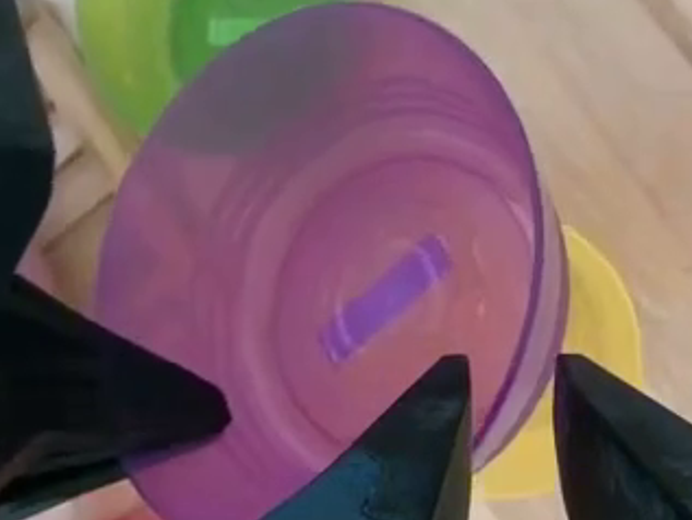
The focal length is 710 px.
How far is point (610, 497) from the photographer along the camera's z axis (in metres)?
0.075

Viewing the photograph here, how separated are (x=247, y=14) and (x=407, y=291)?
206 millimetres

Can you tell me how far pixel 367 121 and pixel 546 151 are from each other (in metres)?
0.149

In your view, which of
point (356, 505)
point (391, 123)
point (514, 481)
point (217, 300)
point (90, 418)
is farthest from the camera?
point (514, 481)

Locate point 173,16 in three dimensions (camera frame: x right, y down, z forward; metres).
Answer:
(-0.078, -0.113, 0.345)

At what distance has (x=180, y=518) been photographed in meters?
0.166

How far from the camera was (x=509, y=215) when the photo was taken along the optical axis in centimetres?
16.2

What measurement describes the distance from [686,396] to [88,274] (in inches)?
11.32

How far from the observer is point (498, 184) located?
163 mm

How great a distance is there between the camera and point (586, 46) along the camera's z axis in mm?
290

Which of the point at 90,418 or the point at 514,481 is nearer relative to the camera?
the point at 90,418

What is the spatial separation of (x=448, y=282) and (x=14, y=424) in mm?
94

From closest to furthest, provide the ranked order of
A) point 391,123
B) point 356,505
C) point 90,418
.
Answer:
point 356,505
point 90,418
point 391,123

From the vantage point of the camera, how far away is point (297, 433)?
18.6 cm

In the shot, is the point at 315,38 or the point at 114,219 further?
the point at 114,219

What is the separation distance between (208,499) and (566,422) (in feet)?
0.338

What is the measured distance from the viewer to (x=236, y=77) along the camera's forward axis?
170 mm

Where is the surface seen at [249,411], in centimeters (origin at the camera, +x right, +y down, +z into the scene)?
(-2.4, 3.9, 18.8)

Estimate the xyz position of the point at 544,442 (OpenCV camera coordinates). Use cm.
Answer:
(8.7, 8.0, 29.9)

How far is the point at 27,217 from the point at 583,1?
0.889 ft

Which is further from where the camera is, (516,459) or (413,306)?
(516,459)

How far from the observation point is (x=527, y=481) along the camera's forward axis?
278 mm

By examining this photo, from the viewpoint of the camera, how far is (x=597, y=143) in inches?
11.50
